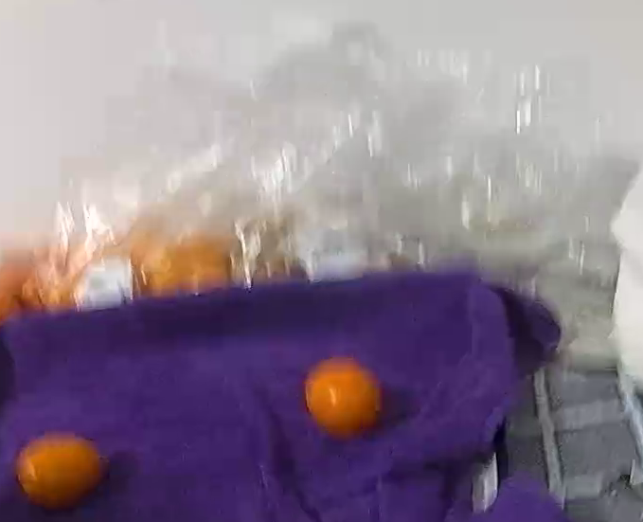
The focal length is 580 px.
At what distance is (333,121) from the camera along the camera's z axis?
418 mm

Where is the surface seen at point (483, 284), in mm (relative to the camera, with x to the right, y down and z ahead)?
(83, 10, 296)

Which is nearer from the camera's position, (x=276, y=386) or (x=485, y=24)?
(x=276, y=386)

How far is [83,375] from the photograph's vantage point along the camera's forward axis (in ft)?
1.15

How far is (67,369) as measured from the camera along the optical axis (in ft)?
1.17

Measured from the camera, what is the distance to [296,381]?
300 millimetres

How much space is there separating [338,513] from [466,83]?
28.7 cm

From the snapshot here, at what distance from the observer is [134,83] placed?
1.523ft

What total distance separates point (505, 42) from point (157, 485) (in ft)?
1.27

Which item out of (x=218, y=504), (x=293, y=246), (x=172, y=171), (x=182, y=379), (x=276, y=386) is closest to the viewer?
(x=218, y=504)

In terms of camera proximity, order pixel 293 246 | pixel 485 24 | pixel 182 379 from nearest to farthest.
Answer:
1. pixel 182 379
2. pixel 293 246
3. pixel 485 24

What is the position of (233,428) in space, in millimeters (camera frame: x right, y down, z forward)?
(-44, 82, 278)

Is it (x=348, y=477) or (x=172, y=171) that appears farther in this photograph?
(x=172, y=171)

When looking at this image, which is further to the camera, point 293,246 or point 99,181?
point 99,181

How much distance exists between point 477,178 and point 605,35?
169 millimetres

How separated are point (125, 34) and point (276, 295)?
279 millimetres

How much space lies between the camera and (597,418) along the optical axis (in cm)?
24.0

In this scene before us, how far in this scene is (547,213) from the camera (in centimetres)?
37.9

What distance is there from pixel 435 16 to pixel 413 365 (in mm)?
276

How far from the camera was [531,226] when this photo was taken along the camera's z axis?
379 millimetres

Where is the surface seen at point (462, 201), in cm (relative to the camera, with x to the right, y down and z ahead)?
(9.6, -4.4, 39.5)

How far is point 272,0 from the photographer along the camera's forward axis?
1.399 ft

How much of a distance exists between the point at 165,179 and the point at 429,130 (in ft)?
0.67
